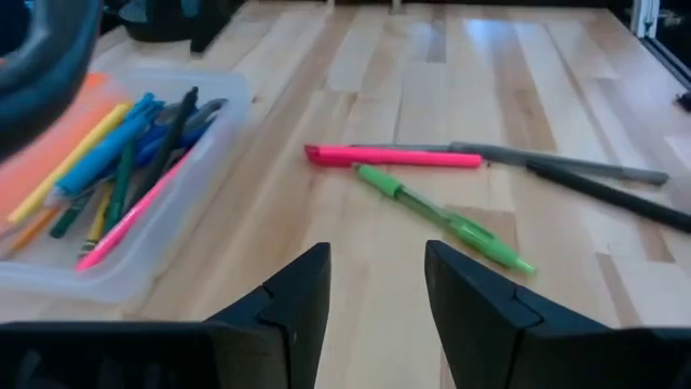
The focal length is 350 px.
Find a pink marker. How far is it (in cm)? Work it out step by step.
Pixel: (394, 159)
Endpoints: (307, 155), (482, 157)
Apparent size = √((482 − 307)² + (157 − 155)²) = 175 px
Actual size ≈ 13.5 cm
Depth = focal length × actual size ÷ apparent size = 350 × 13.5 ÷ 175 = 27.0 cm
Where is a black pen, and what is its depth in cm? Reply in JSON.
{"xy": [625, 200], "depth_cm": 23.3}
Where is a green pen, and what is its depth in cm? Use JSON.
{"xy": [443, 220], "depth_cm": 22.9}
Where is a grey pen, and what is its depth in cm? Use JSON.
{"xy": [561, 163], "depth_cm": 26.6}
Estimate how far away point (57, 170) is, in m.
0.260
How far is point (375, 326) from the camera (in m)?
0.183
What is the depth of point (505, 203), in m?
0.243
